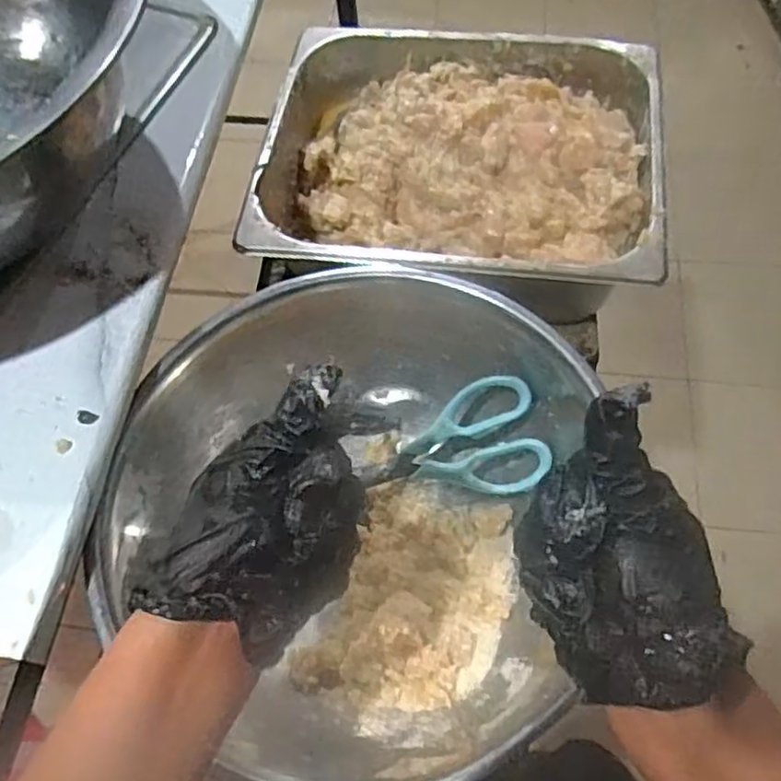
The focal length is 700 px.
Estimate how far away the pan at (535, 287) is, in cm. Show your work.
Edge pixels: (253, 169), (665, 191)
Real size ≈ 34.9 cm
Apparent size = sqrt((665 - 253)^2 + (191 - 169)^2) = 413 px
Depth = focal length * real size / apparent size = 700 * 34.9 / 413 = 59.2 cm
